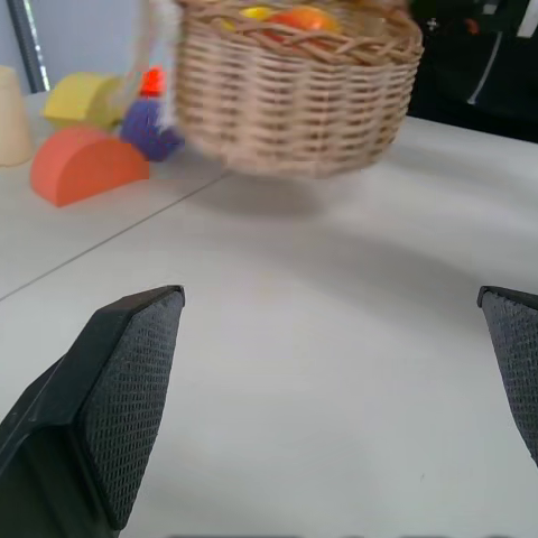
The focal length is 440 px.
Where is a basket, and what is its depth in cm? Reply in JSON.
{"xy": [293, 89], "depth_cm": 26.3}
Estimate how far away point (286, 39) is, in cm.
24.8
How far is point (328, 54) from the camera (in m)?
0.252
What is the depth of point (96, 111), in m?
0.504
